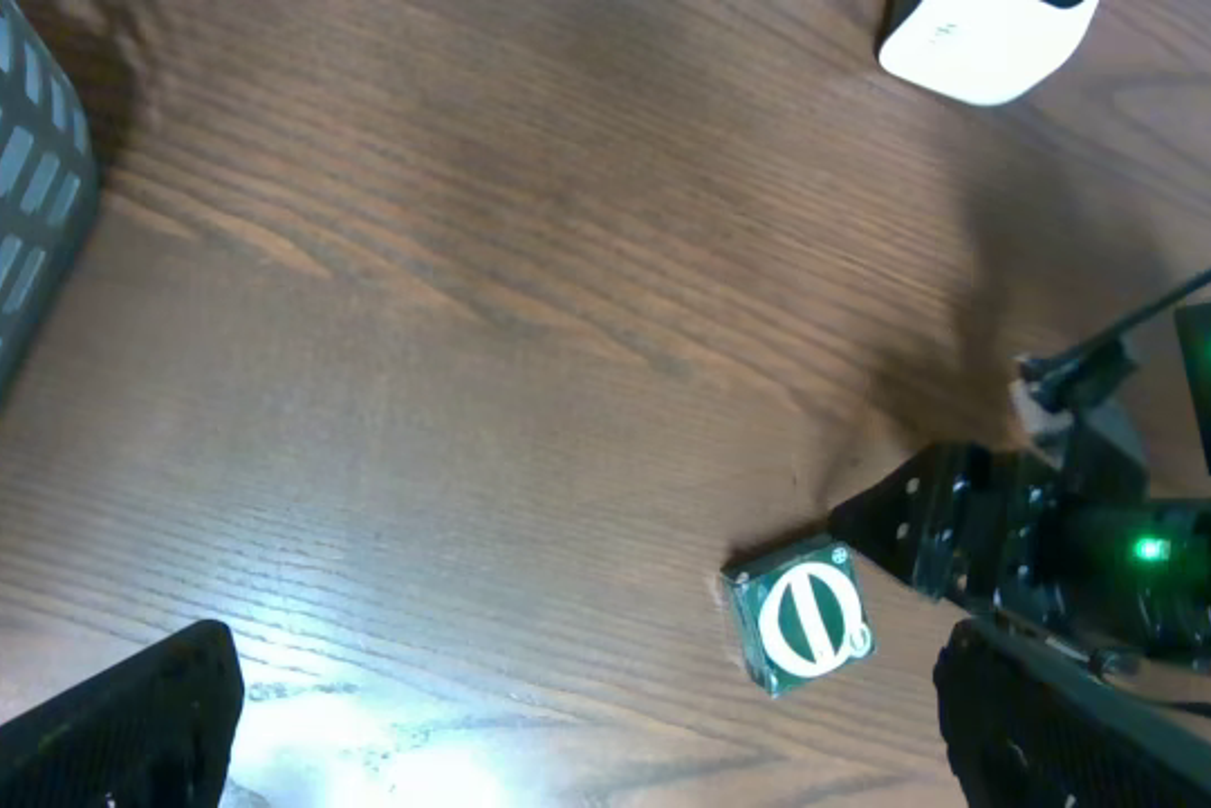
> Width of the green packet greater than 0.03 metres?
Yes
> what is distance of the green packet to the camera
[metres] A rough figure will do.
0.36 metres
